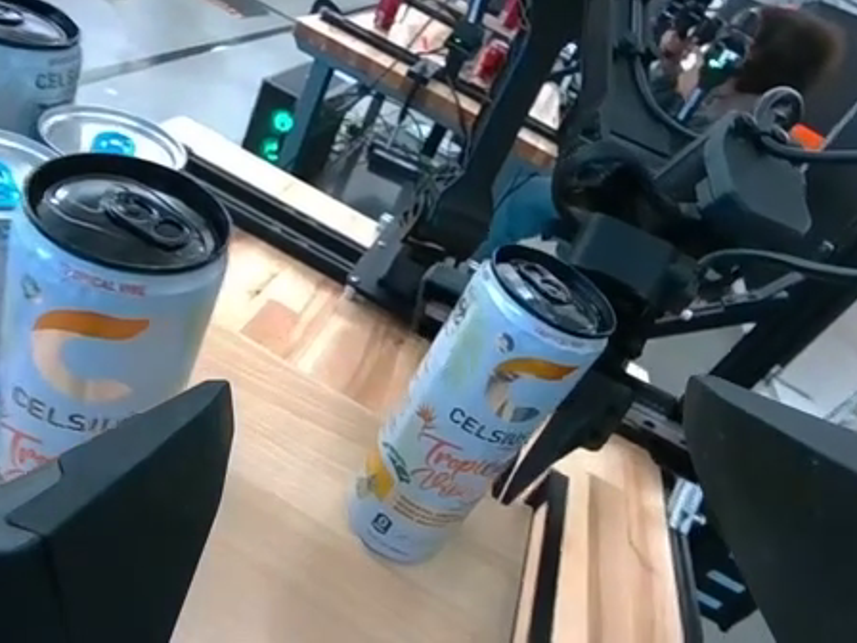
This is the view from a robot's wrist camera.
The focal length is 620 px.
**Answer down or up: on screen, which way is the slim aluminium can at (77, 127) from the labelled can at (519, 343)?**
up

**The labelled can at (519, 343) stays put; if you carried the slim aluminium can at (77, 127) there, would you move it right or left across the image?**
right

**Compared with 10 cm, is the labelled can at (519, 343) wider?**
no

